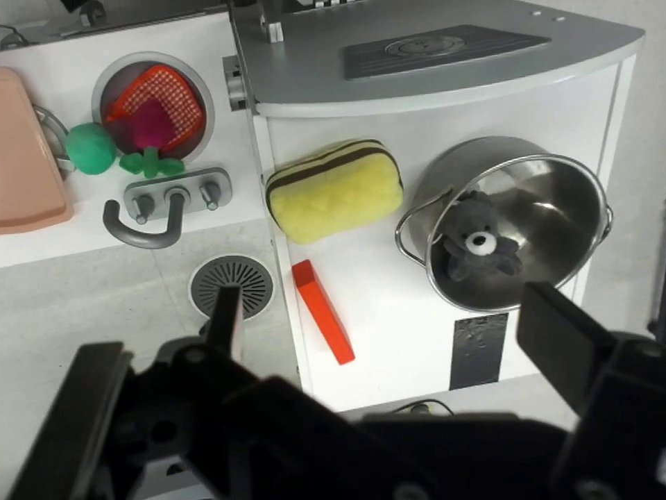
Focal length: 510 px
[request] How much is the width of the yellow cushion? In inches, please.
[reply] 2.1in
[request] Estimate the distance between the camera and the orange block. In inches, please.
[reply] 15.3in
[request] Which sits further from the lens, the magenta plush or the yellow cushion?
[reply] the magenta plush
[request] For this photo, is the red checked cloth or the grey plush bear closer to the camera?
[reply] the grey plush bear
